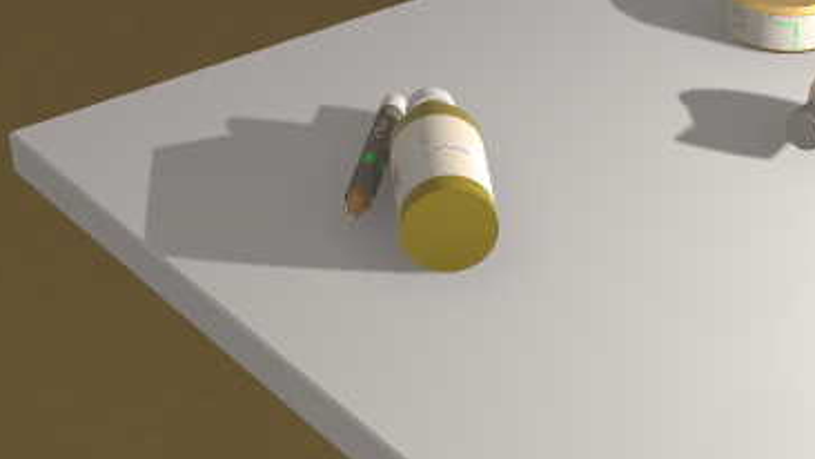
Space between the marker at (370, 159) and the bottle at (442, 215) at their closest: 0.009 meters
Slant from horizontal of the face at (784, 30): 90 degrees
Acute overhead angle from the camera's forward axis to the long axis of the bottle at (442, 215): 3 degrees
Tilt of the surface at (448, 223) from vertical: 0 degrees
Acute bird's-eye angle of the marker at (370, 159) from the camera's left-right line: 80 degrees
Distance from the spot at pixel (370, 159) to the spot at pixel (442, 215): 0.109 meters
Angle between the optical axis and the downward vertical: 58 degrees
